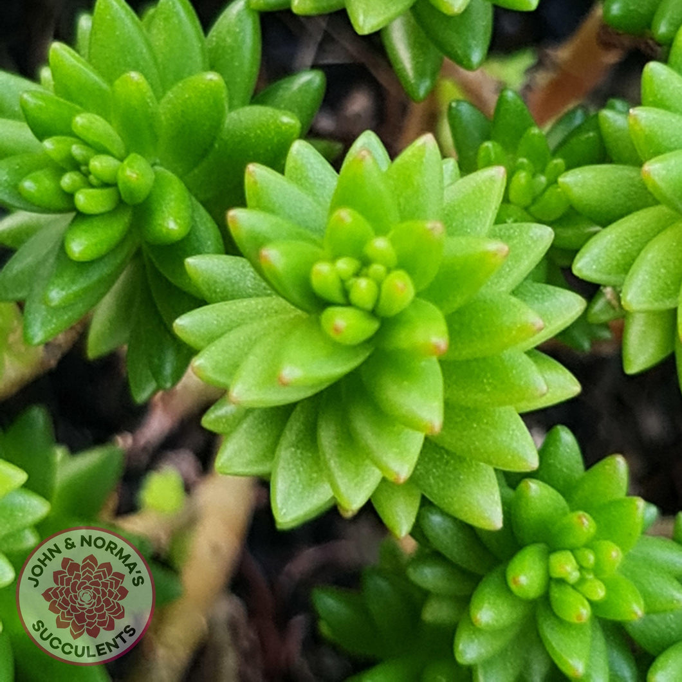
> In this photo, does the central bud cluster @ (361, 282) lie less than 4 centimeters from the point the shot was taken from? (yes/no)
No.
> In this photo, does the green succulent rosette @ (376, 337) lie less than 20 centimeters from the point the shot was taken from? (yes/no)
Yes.
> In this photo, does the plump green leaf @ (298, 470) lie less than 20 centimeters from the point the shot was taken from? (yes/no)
Yes.
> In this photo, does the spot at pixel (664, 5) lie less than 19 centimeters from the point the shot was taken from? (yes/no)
Yes.
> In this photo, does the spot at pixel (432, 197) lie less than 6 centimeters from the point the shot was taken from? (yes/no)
No.
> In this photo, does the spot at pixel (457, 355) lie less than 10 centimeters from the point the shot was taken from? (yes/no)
Yes.
